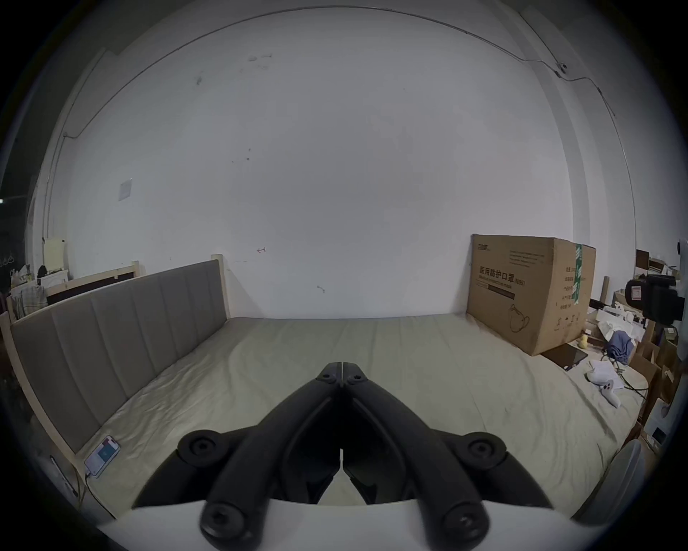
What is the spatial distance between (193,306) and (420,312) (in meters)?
1.23

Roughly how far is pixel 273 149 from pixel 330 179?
1.270ft

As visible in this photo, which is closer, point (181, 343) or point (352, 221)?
point (181, 343)

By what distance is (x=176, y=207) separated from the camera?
1.00 meters

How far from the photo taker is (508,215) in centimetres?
105.9

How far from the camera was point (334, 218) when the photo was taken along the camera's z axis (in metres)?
1.06

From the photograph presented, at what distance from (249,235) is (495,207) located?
154.7cm

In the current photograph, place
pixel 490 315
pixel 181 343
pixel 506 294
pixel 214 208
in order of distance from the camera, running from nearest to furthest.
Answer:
pixel 181 343, pixel 506 294, pixel 490 315, pixel 214 208

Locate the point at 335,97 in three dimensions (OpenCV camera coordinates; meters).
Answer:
(-0.052, -1.082, 0.917)

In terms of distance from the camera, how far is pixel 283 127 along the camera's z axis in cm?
94.9

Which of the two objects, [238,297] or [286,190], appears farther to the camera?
[238,297]

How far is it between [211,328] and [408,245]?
1.16 meters

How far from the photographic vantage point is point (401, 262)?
3.660 feet

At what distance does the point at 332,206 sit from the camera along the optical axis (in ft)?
3.45

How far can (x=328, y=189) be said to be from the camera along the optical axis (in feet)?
3.39

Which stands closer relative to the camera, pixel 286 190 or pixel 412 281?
pixel 286 190

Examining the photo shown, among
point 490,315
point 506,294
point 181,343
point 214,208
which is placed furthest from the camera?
point 214,208

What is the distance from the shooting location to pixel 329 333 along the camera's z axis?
3.094 feet

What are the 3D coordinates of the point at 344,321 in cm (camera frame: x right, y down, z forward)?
(0.0, 24.4, 108.9)

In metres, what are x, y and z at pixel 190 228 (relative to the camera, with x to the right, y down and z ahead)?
(-0.978, -0.302, 1.031)

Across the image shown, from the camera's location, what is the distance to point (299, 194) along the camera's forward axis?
1.03 m

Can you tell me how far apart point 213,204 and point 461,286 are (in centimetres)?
161.1

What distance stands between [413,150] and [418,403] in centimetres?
121.9
